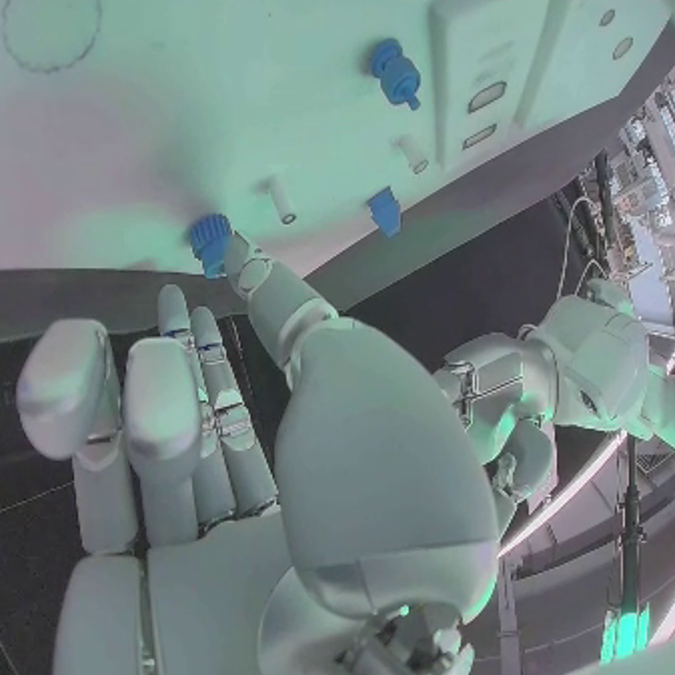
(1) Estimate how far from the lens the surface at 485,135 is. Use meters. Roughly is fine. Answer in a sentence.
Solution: I'd estimate 0.15 m.
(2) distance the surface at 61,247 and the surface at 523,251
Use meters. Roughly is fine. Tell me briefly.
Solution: Approximately 0.82 m.
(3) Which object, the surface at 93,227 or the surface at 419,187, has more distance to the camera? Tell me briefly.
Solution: Probably the surface at 419,187.
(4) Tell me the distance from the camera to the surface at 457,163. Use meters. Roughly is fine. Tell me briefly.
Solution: Roughly 0.18 m.
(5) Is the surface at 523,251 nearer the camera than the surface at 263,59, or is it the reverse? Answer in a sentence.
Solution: The surface at 263,59 is in front.
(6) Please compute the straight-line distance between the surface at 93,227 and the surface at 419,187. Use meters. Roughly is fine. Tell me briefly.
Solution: Best guess: 0.22 m.
